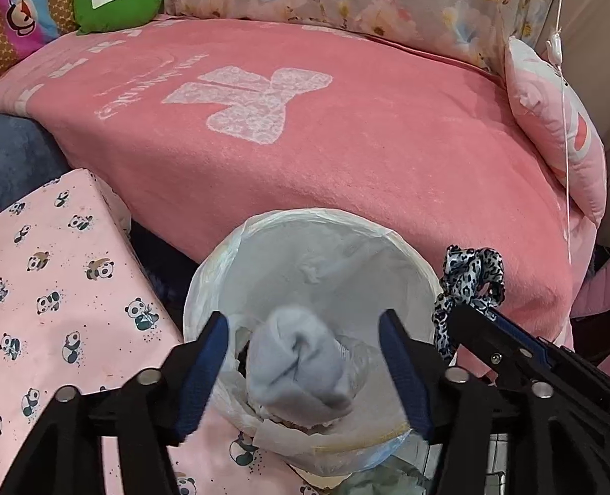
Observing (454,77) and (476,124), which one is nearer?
(476,124)

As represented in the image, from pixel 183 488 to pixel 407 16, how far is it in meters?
1.00

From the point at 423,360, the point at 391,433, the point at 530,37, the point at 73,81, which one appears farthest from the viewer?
the point at 530,37

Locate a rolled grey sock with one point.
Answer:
(298, 364)

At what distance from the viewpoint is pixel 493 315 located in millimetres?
138

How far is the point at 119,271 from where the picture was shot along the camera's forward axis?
27.6 cm

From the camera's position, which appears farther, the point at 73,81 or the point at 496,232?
the point at 73,81

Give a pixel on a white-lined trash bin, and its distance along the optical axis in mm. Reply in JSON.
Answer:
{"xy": [323, 229], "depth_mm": 346}

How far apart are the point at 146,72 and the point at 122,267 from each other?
429 mm

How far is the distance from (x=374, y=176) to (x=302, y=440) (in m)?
0.29

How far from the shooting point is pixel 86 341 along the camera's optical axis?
0.741 ft

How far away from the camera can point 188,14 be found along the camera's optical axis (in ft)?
2.63

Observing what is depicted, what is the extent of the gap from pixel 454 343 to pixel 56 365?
1.054ft

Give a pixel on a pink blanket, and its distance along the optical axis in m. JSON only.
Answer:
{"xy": [348, 134], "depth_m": 0.396}

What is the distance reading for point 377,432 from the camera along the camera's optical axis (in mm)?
206

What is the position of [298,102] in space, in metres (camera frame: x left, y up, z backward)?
(0.009, 0.221, -0.434)

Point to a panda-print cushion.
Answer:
(8, 309)

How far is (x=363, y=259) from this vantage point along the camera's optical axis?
1.185ft

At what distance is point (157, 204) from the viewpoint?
0.45 metres

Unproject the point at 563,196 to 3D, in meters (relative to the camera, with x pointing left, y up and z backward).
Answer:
(-0.575, 0.108, -0.501)

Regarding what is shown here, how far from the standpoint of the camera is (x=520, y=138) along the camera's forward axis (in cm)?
48.2
